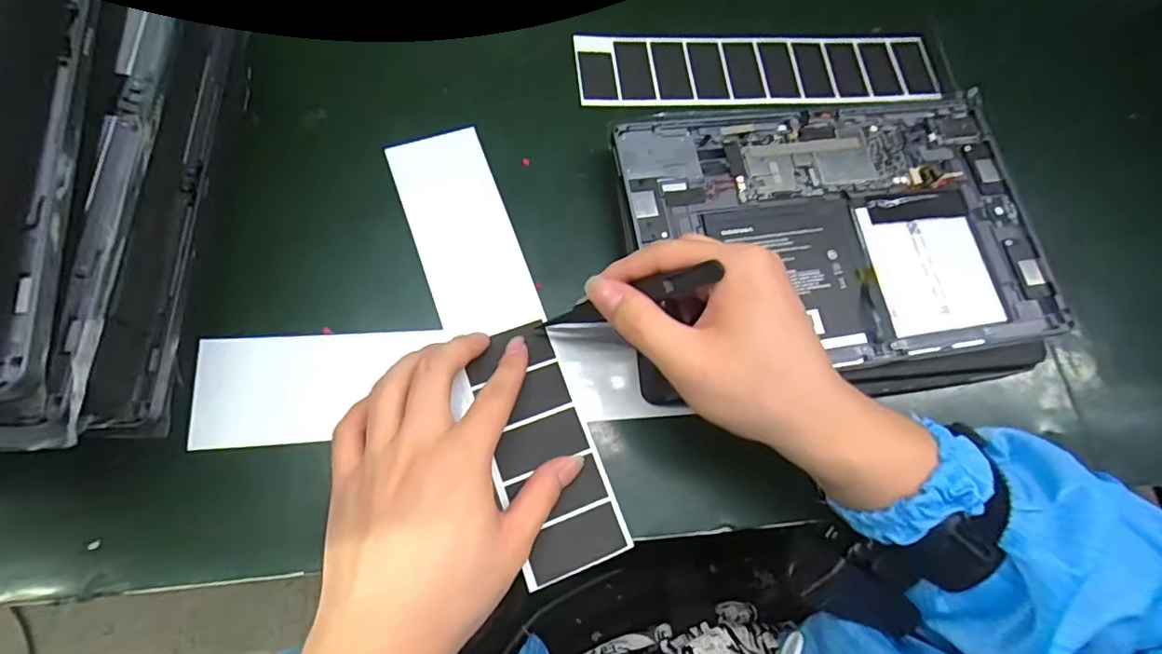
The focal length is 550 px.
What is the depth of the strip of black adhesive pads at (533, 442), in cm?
29.5
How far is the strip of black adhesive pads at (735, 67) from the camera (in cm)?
39.3
